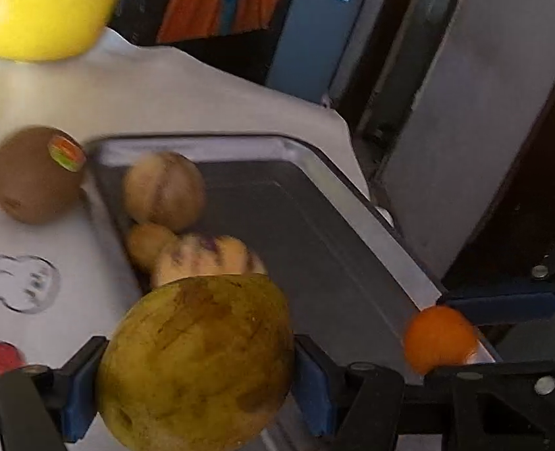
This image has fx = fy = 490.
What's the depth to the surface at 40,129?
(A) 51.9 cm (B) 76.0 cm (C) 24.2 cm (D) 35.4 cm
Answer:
(C)
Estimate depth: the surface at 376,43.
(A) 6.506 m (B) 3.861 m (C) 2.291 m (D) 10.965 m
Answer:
(C)
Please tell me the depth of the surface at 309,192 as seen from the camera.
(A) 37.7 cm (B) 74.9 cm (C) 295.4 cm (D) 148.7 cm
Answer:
(A)
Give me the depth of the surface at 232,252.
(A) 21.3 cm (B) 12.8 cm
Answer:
(A)
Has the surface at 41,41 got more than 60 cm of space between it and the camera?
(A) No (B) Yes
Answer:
(A)
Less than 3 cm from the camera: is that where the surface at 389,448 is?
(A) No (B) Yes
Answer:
(A)
